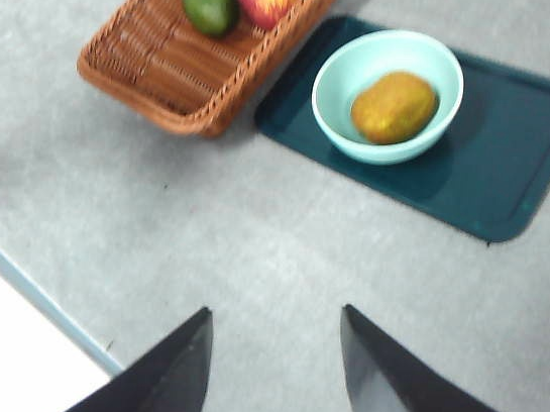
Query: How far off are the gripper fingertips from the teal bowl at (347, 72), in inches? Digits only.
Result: 13.2
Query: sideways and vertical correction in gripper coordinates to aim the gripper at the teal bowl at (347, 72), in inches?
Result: right by 2.6; up by 1.6
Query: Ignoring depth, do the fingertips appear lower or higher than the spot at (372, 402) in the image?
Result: higher
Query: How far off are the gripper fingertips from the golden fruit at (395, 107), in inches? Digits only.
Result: 11.6
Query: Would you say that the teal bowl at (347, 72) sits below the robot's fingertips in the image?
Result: no
